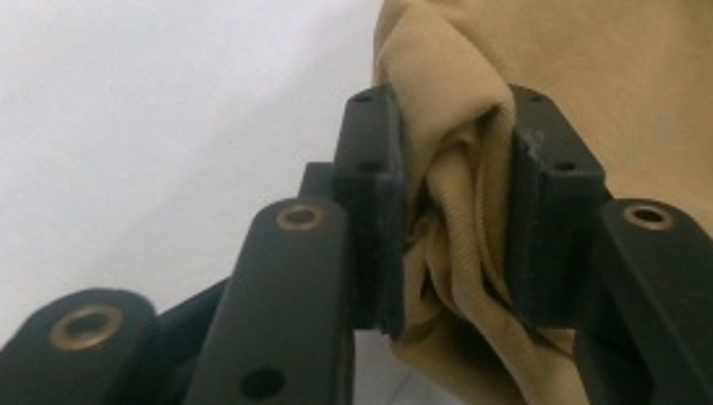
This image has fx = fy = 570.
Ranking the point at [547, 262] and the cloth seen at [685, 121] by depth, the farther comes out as the cloth seen at [685, 121].
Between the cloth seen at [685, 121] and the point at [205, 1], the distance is 12.7 centimetres.
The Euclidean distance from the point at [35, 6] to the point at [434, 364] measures 12.8 centimetres.
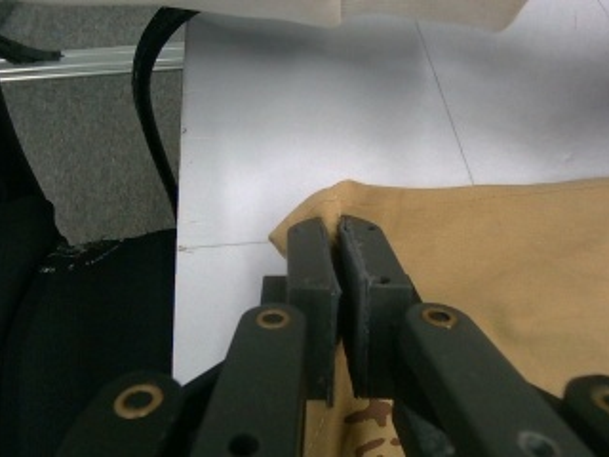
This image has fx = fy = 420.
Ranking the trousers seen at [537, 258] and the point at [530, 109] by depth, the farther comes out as the point at [530, 109].
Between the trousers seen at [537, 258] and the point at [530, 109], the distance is 6.8 centimetres.
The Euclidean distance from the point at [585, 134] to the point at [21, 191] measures 32.7 centimetres.
